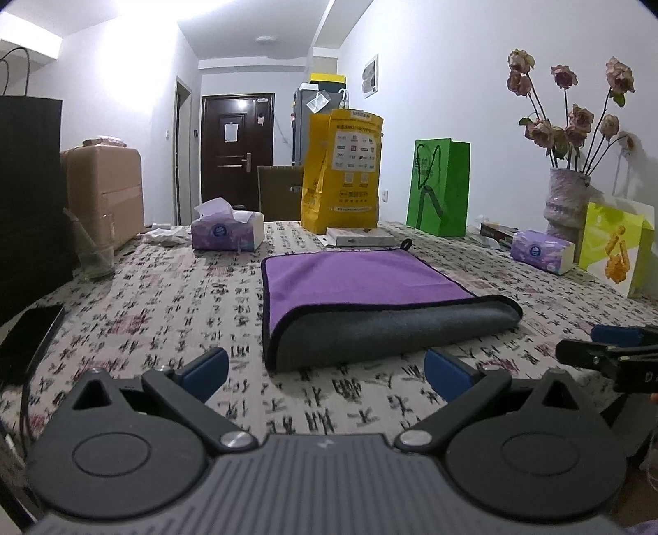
the surface at (312, 413) vs the surface at (368, 187) closest = the surface at (312, 413)
the surface at (557, 163) vs the surface at (520, 172) nearer = the surface at (557, 163)
distance to the surface at (502, 185) minus distance to the surface at (444, 426) = 94.5 cm
est. distance the surface at (368, 187) to the surface at (502, 185) = 65.2 cm
